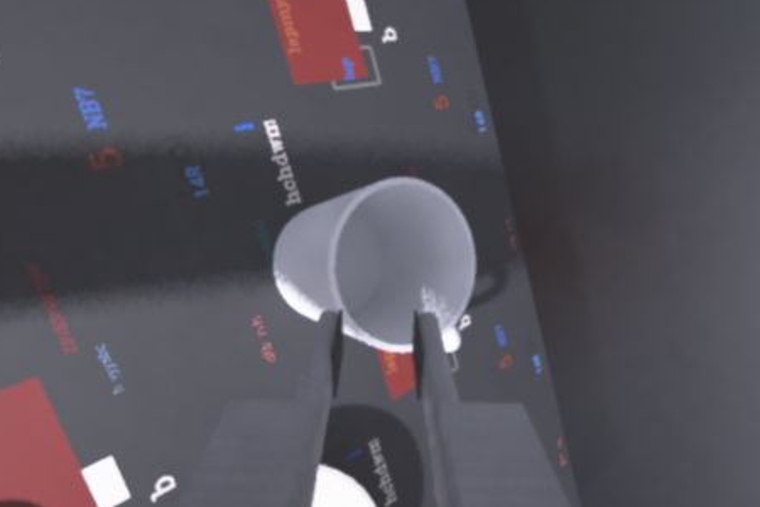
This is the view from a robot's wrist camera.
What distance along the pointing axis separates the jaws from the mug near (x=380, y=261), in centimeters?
16.8 centimeters
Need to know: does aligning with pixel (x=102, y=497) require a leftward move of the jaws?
yes
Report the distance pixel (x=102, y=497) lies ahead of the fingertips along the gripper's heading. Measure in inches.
1.6 inches
